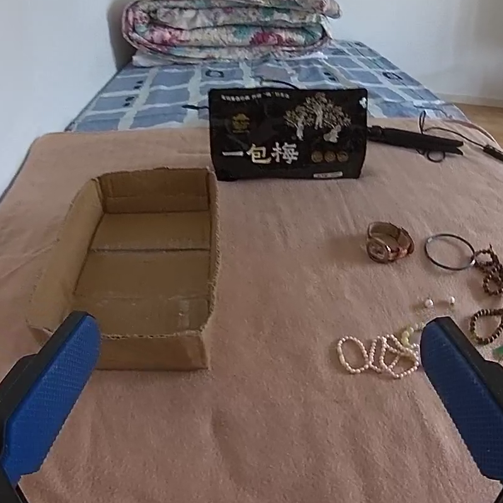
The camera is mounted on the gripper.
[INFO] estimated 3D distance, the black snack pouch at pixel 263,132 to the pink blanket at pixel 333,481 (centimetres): 46.1
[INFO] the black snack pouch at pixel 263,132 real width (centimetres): 13.5
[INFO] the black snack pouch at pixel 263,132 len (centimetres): 23.5
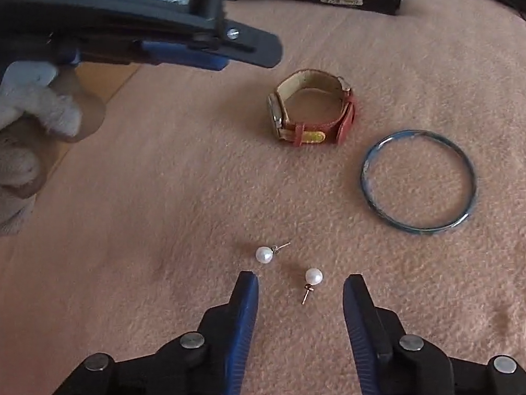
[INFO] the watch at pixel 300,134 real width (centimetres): 5.5
